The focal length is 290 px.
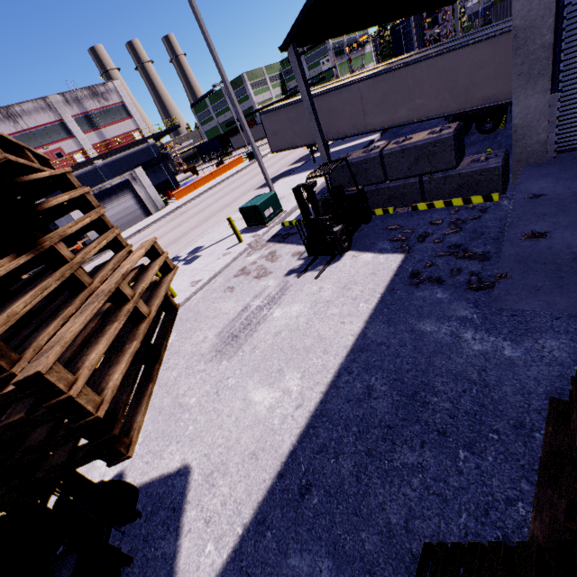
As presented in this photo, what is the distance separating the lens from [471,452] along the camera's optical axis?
3354mm

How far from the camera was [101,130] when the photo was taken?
36031mm

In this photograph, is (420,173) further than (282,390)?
Yes

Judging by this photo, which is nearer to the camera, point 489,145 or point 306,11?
point 306,11

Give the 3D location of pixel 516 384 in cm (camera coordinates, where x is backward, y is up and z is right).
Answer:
(-376, -125, 296)

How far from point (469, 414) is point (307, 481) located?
7.41ft

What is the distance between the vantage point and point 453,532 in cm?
288

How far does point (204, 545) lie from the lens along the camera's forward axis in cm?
365

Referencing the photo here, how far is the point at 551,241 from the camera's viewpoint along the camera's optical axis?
206 inches

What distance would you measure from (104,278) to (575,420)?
153 inches

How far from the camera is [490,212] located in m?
7.18

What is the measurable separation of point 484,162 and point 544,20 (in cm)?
277

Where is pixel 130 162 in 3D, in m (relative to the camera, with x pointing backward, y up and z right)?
(-38.69, 16.87, -21.22)

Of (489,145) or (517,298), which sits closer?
(517,298)

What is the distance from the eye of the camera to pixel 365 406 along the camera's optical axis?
170 inches

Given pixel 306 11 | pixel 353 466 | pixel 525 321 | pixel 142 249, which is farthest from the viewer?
pixel 306 11

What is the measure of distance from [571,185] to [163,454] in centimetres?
972

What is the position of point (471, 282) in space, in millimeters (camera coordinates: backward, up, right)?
(-5512, 112, 3505)

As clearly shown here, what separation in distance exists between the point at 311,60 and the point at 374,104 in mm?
78420

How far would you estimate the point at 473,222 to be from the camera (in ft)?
23.4

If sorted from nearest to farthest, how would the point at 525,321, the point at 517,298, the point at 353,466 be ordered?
the point at 353,466 → the point at 525,321 → the point at 517,298

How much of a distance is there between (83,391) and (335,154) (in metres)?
21.5

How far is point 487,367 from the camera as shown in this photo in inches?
161
